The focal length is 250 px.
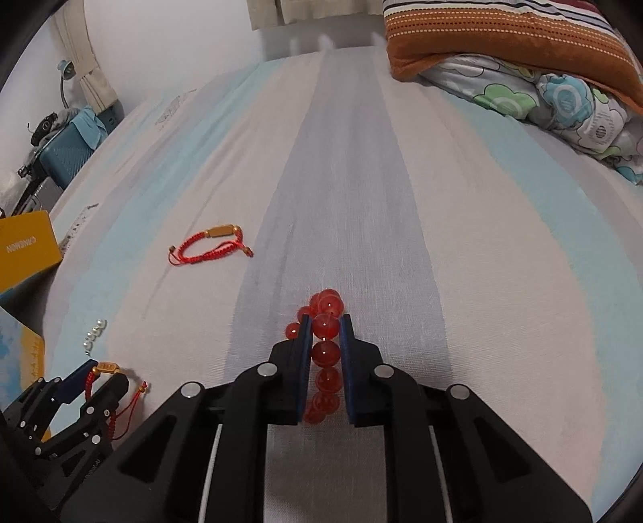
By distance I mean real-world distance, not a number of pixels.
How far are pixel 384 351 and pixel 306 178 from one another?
197mm

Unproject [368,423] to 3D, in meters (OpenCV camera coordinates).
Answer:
(0.012, 0.047, 0.061)

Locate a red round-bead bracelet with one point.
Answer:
(323,354)

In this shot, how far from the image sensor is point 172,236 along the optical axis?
0.24 metres

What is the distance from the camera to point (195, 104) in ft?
1.85

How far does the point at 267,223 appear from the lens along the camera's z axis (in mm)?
223

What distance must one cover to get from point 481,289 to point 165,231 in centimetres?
32.2

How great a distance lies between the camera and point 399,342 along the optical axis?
14.6cm

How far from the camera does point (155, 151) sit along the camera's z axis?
436mm

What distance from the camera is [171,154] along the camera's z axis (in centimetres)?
39.0

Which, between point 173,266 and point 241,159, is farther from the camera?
point 241,159

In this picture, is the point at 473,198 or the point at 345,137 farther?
the point at 345,137

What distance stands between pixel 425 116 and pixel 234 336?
0.42m

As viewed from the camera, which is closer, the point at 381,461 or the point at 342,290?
the point at 381,461

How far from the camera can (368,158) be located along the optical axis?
0.27 meters

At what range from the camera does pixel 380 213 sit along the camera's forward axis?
0.21 meters

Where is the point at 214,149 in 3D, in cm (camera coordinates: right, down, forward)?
(-18.9, -18.7, 35.3)

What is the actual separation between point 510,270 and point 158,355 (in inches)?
11.49
